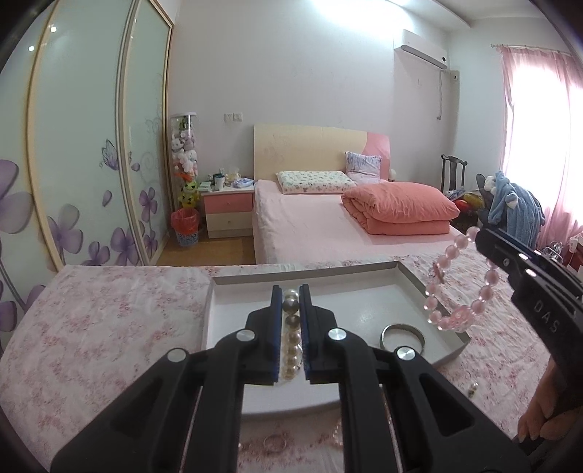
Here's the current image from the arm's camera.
Tell me how far it is between the white tray at column 232, row 282 and the pink floral cloth at column 109, row 320. Answer: ~0.7 ft
Guess how far point column 320, row 64 is from the lens. Answer: ~5.8 ft
am i right that the pink floral cloth at column 109, row 320 is further from camera than point column 287, row 177
Answer yes or no. Answer: no
Please determine how far apart point column 320, row 64 and point column 352, row 152 are. Answer: ~3.3 ft
Which sits closer to the camera, the white tray at column 232, row 282 or point column 352, row 152, in this frame? Answer: the white tray at column 232, row 282
